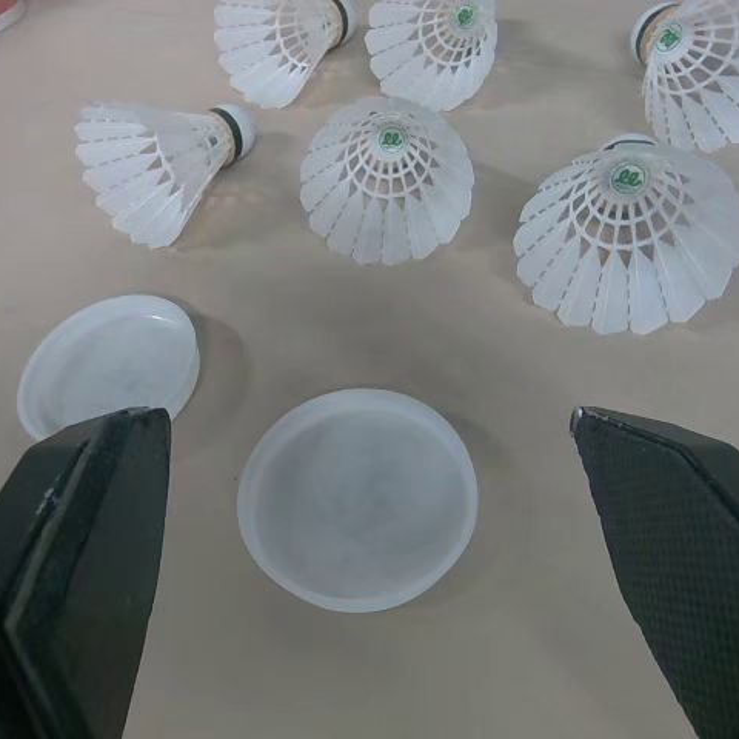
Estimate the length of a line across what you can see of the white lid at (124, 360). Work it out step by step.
Actual size: about 6.5 cm
Endpoints: (22, 377), (195, 349)
Size in pixels = sqrt((195 - 22)^2 + (377 - 349)^2) = 175 px
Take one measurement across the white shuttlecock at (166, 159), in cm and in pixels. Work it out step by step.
Actual size: about 5.6 cm
Endpoints: (166, 110), (166, 245)
Size in pixels = 245 - 110 = 135 px
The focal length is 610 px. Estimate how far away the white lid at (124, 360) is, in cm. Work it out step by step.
Distance = focal length * actual size / size in pixels = 610 * 6.5 / 175 = 22.7 cm
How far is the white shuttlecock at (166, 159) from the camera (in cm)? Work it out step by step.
Distance = focal length * actual size / size in pixels = 610 * 5.6 / 135 = 25.3 cm
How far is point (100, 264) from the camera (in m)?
0.253
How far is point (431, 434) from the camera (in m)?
0.174
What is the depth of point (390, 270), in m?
0.220
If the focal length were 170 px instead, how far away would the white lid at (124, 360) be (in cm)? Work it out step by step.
Distance = focal length * actual size / size in pixels = 170 * 6.5 / 175 = 6.3 cm
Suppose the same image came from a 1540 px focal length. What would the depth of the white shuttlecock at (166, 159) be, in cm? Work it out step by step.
Distance = focal length * actual size / size in pixels = 1540 * 5.6 / 135 = 63.9 cm
